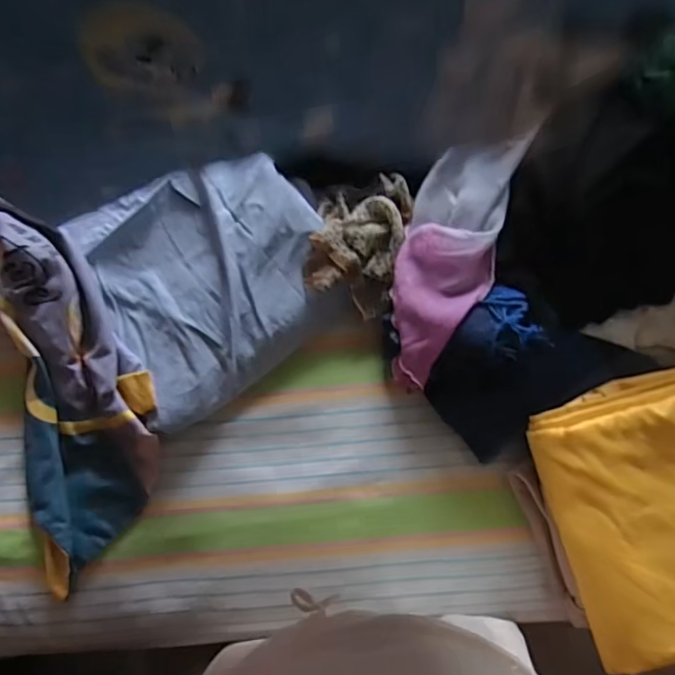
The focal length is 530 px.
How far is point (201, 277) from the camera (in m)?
0.664
